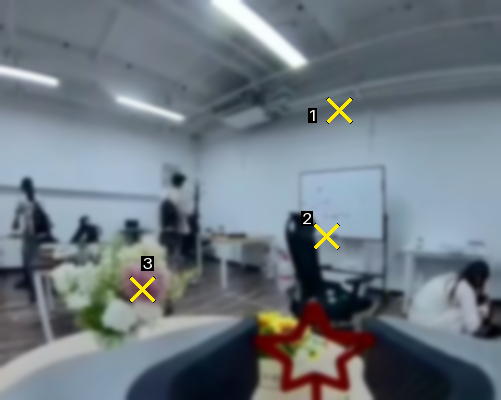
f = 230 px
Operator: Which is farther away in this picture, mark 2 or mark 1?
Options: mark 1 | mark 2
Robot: mark 1
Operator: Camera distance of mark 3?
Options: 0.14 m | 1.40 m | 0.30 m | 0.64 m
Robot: 0.30 m
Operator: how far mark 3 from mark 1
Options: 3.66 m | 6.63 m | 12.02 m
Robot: 3.66 m
